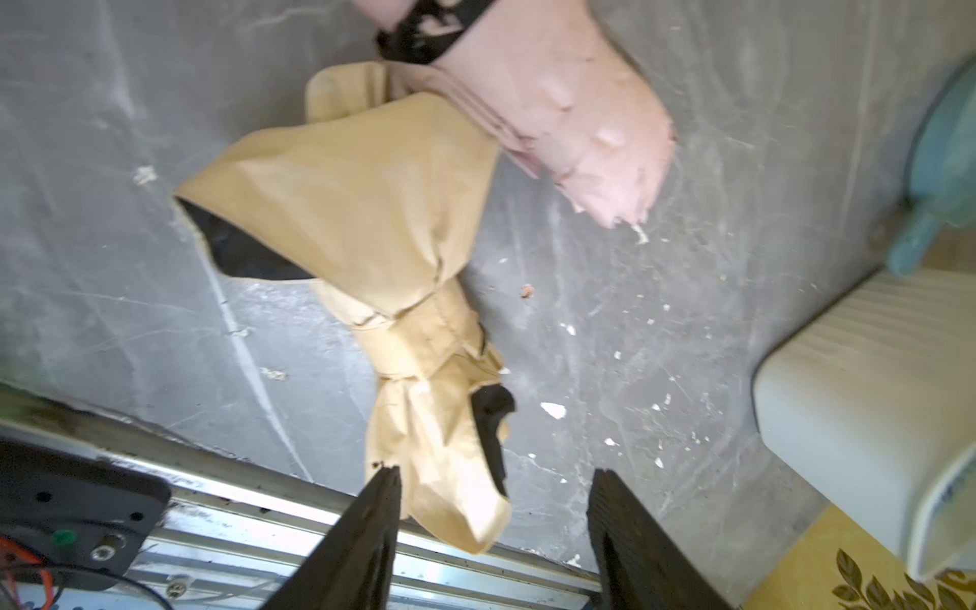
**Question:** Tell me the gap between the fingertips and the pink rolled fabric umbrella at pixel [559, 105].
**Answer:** 14.6 cm.

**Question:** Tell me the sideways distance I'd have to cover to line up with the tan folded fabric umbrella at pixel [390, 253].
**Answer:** 4.0 cm left.

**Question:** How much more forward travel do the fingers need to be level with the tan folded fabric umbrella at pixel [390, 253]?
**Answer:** 6.9 cm.

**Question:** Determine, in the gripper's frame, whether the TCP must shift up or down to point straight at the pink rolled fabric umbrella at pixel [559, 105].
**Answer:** Up.

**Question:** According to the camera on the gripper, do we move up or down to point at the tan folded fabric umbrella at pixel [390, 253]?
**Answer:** Up.

